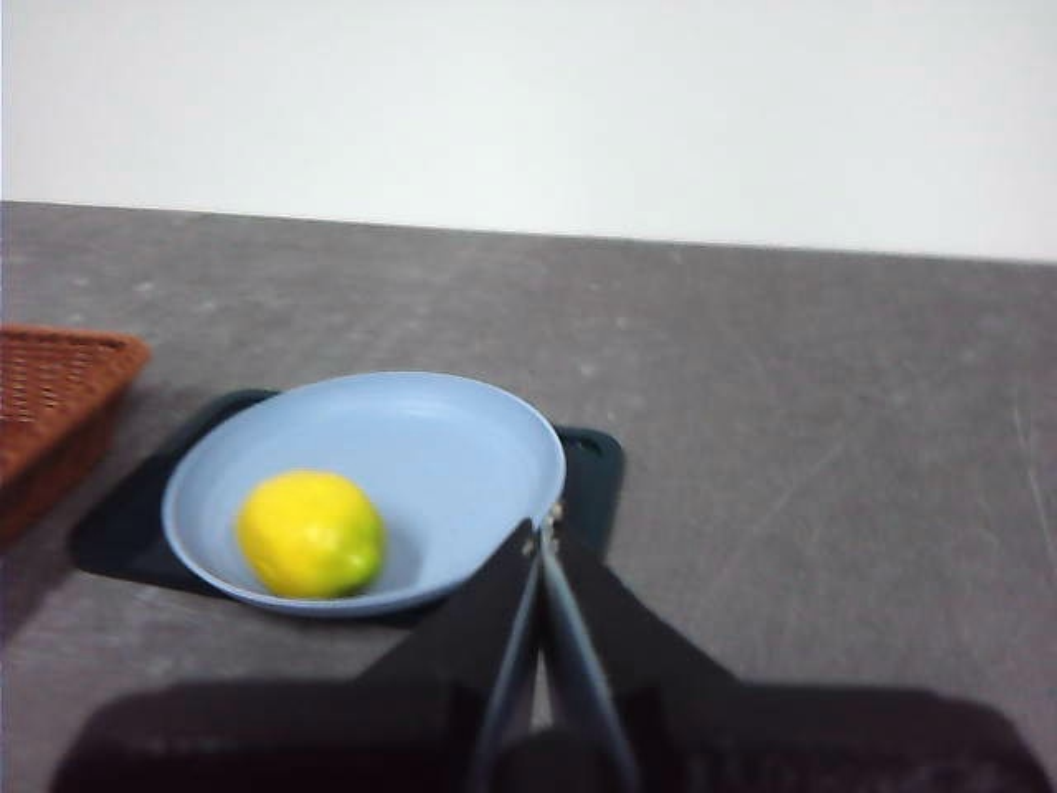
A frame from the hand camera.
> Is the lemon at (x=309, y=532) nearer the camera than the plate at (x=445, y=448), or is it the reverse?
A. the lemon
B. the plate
A
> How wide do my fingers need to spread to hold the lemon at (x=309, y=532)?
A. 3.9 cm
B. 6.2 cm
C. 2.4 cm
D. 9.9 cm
B
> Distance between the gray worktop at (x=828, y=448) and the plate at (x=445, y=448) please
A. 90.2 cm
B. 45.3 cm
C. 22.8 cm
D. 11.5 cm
C
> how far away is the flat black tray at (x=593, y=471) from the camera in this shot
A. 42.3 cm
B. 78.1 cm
A
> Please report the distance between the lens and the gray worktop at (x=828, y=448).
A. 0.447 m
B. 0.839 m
A
